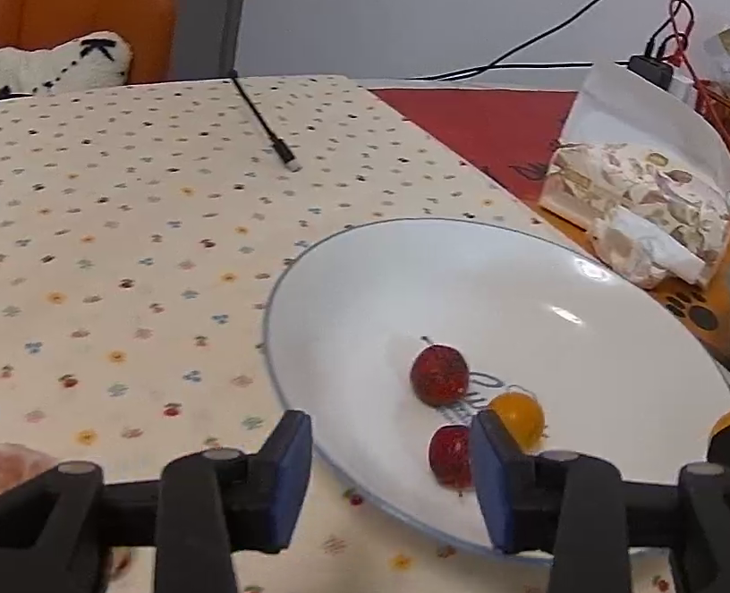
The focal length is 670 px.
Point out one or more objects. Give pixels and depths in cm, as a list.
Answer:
- red fruit (450, 453): 23.3 cm

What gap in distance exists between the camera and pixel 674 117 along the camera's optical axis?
0.40 meters

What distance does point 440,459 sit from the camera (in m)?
0.23

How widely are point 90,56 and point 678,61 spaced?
2.257ft

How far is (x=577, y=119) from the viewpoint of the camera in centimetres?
44.0

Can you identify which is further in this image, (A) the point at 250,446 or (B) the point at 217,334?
(B) the point at 217,334

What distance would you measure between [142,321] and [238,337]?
4.5cm

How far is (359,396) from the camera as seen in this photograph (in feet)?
0.89

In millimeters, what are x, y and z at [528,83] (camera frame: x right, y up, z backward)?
(266, 349, -1031)

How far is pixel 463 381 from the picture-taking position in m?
0.27

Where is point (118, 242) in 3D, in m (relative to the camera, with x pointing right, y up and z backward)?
(-0.130, 0.027, -0.334)

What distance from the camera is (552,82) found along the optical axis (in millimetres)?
990

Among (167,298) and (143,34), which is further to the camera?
(143,34)

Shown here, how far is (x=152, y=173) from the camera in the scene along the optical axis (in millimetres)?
404

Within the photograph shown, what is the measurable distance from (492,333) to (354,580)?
15.1cm

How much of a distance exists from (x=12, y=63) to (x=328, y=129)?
1.608 feet

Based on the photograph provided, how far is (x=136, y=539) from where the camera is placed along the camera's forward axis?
0.314 feet

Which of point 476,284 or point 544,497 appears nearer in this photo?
point 544,497
